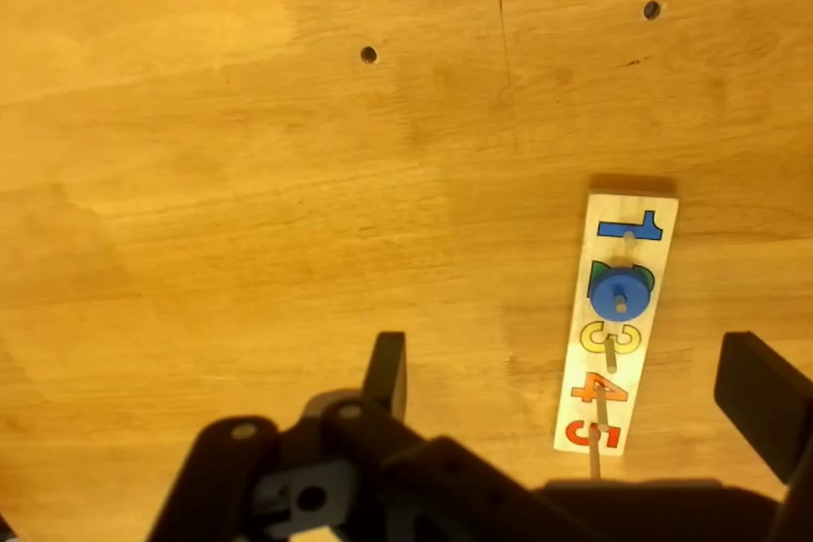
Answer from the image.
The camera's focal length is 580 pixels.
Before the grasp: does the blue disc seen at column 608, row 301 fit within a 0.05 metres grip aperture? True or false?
true
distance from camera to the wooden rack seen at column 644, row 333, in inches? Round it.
Depth: 16 inches.
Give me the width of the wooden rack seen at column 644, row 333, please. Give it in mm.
I'd say 55 millimetres.
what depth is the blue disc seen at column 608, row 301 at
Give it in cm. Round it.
The depth is 39 centimetres.
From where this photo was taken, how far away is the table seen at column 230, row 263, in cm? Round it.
That's 43 centimetres.
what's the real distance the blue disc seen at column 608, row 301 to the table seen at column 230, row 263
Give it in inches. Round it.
Straight line: 11 inches.
